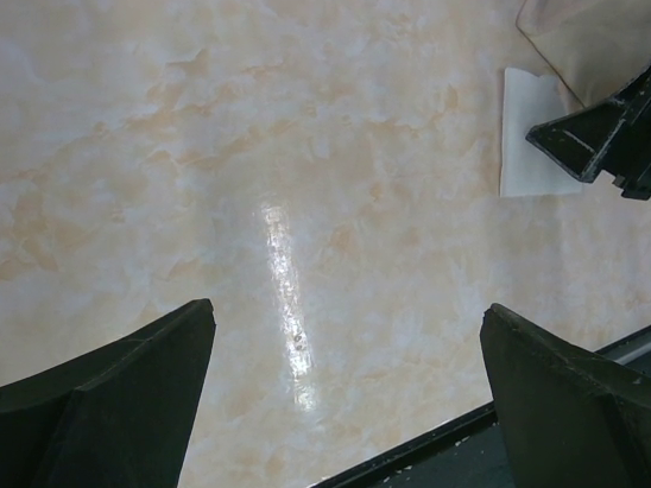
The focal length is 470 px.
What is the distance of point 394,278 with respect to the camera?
0.370m

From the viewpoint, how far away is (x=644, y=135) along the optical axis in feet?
1.127

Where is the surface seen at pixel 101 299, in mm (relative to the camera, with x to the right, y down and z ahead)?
(-132, 33, 275)

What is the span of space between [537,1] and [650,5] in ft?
0.314

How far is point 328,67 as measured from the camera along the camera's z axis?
340 millimetres

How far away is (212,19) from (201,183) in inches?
4.15

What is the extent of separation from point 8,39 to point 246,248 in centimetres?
17.2

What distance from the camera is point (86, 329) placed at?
271 millimetres

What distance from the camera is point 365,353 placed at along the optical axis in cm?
35.9

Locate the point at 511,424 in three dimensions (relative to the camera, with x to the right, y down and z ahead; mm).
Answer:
(49, 47, 118)

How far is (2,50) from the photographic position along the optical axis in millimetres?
252

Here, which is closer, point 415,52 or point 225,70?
point 225,70

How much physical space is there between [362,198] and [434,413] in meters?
0.195

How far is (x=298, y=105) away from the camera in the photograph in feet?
1.082

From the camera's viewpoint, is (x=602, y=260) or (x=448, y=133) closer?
(x=448, y=133)

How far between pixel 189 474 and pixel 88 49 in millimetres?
267

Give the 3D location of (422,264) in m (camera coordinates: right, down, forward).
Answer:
(0.080, 0.017, 0.383)

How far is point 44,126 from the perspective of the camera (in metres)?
0.261

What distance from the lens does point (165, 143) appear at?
0.290 m

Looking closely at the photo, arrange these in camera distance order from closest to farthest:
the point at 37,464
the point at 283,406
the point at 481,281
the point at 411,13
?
the point at 37,464 → the point at 283,406 → the point at 411,13 → the point at 481,281

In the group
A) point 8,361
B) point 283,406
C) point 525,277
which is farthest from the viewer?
point 525,277

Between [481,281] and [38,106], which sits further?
[481,281]

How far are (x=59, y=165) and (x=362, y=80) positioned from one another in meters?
0.214
